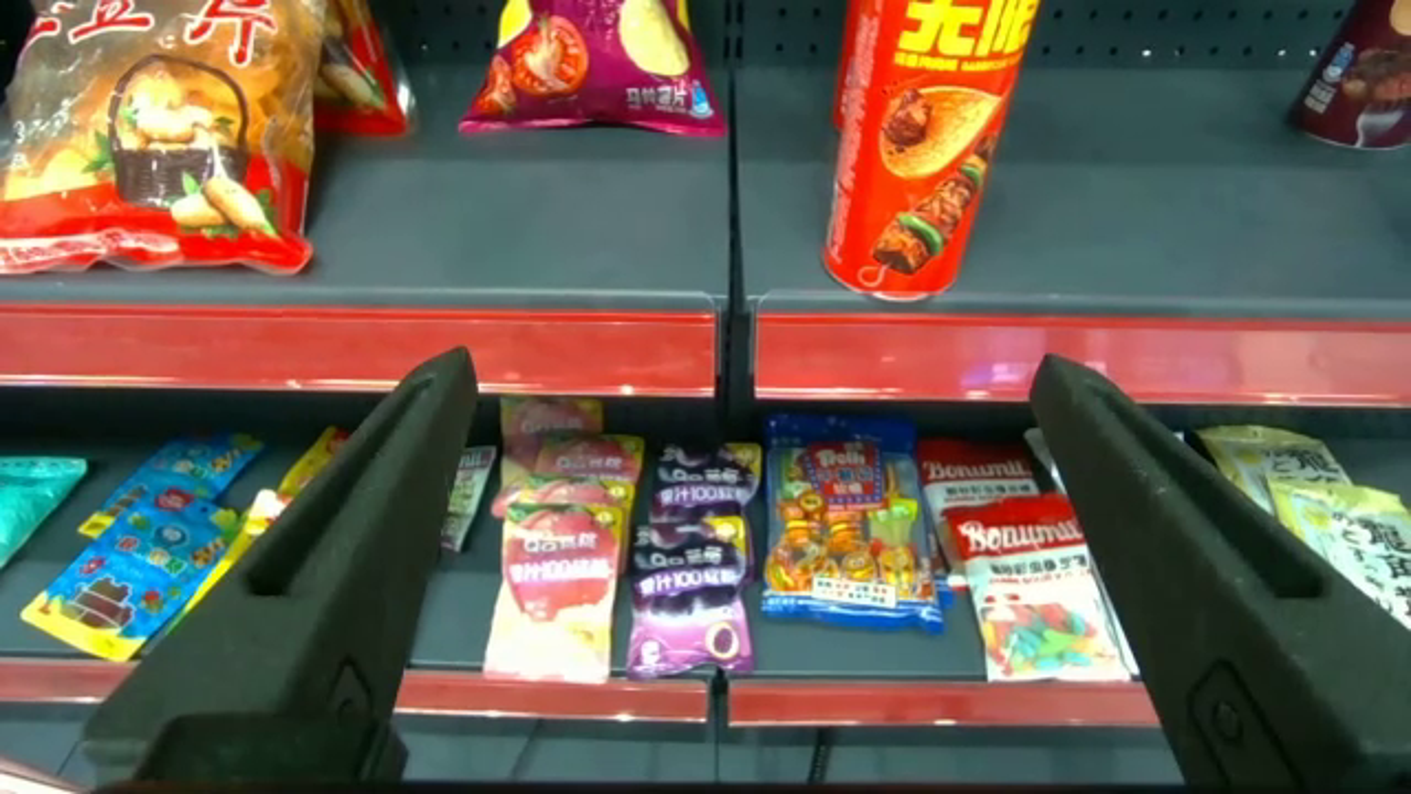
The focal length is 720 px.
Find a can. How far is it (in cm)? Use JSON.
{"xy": [938, 56], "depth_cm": 25.7}
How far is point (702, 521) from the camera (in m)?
0.706
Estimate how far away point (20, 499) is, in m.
0.711
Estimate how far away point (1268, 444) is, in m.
0.777
